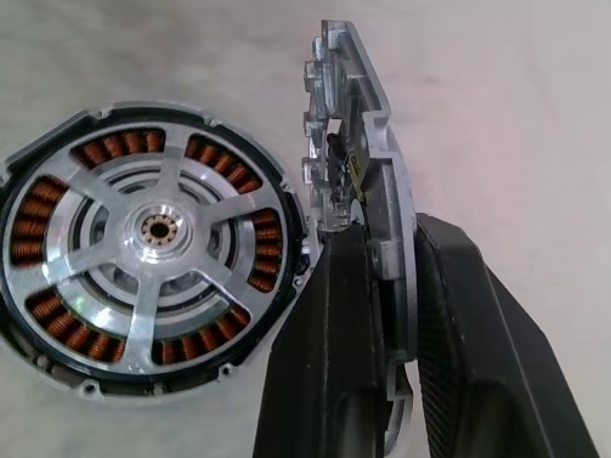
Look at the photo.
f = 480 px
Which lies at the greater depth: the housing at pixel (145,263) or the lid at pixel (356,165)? housing
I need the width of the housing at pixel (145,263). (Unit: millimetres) 98
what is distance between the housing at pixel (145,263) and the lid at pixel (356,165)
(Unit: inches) 3.5
